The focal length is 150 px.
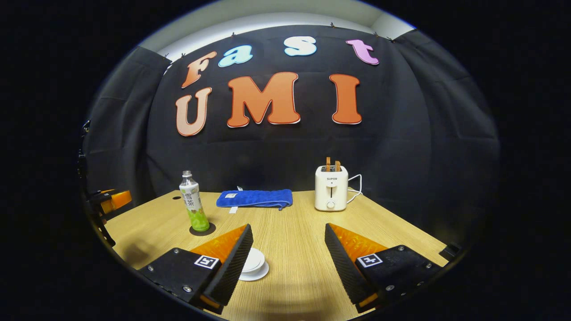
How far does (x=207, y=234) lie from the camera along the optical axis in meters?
0.360

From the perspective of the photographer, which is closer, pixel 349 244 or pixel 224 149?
pixel 349 244

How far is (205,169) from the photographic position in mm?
761

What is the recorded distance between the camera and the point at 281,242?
0.349m

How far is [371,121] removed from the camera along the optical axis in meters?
0.691

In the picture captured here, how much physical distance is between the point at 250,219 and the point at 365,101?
91.1cm

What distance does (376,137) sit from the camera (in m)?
0.706

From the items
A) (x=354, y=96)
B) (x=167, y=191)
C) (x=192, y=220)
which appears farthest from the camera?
(x=167, y=191)

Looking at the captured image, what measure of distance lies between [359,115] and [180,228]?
1.036 m

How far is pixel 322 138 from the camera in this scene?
28.87 inches

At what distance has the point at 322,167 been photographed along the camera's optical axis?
2.259 ft

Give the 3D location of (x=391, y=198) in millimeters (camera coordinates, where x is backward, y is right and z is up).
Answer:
(-643, 621, -218)

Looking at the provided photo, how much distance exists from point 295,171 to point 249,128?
365 mm

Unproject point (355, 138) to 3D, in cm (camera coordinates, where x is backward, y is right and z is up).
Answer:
(-71.9, 39.6, 17.0)

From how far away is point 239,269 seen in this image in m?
0.081

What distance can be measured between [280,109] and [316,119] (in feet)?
0.648

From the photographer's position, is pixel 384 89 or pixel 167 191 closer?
pixel 384 89

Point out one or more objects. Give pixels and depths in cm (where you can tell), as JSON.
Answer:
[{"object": "folded blue towel", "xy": [254, 198], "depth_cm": 63.3}, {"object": "lidded teacup", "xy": [253, 263], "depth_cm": 20.8}, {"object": "white toaster", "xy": [331, 188], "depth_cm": 51.9}, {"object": "dark round coaster", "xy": [210, 229], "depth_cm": 39.3}, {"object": "wooden table", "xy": [294, 249], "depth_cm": 31.0}, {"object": "water bottle", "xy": [193, 201]}]
